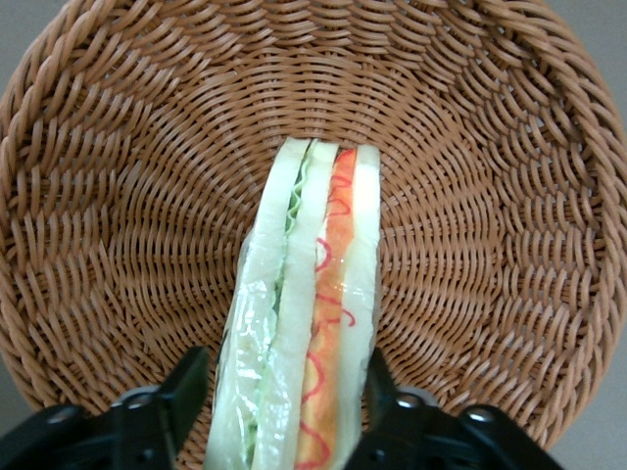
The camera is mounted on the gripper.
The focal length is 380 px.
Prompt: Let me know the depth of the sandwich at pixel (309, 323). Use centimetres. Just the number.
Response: 13.5

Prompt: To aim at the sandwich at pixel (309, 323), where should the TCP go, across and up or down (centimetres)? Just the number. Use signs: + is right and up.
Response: 0.9, 2.7

